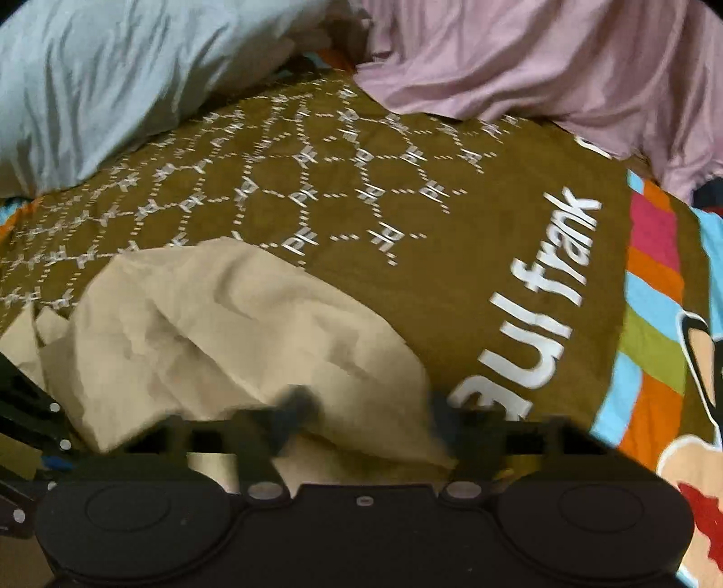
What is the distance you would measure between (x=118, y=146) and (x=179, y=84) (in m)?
0.150

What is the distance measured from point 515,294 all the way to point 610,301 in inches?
4.19

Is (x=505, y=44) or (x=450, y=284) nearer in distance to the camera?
(x=450, y=284)

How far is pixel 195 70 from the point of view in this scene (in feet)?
1.358

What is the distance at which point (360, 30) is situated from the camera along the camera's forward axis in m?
0.748

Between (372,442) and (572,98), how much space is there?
756mm

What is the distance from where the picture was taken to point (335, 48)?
79.0cm

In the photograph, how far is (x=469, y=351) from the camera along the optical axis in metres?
0.240

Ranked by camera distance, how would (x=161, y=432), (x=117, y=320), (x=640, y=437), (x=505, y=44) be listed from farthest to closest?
(x=505, y=44)
(x=640, y=437)
(x=117, y=320)
(x=161, y=432)

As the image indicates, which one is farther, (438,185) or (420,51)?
(420,51)

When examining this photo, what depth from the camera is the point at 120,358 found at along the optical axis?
0.150 m

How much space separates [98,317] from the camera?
162 millimetres

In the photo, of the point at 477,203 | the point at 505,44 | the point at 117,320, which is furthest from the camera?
the point at 505,44

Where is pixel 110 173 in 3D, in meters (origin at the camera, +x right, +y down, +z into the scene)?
(-0.432, -0.236, 0.415)

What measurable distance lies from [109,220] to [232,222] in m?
0.207

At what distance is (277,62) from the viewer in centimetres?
58.3

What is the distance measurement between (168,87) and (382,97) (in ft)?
1.215

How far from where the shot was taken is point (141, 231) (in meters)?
0.326

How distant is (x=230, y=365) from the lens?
0.502 feet

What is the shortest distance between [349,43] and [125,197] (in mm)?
826

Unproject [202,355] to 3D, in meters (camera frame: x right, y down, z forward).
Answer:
(-0.085, 0.022, 0.161)

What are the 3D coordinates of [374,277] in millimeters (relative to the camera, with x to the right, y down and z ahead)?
(7, -30, 279)

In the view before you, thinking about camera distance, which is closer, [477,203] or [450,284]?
[450,284]
